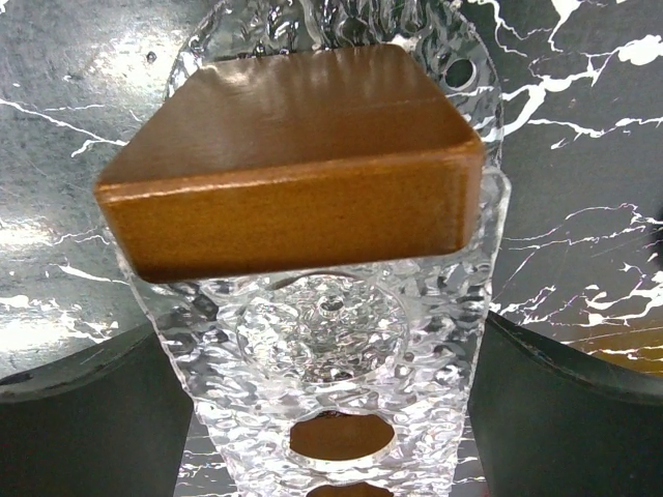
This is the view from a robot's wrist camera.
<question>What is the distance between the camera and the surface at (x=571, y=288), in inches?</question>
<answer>about 7.4 inches</answer>
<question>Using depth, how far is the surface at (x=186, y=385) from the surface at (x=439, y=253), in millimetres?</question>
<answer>about 71 millimetres</answer>
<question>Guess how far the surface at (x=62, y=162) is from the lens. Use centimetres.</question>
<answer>about 14.1 centimetres</answer>
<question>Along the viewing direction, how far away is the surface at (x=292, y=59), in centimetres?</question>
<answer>about 11.4 centimetres</answer>
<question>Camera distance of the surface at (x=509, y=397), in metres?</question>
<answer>about 0.098 metres</answer>
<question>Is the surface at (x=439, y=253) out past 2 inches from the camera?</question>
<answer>yes</answer>
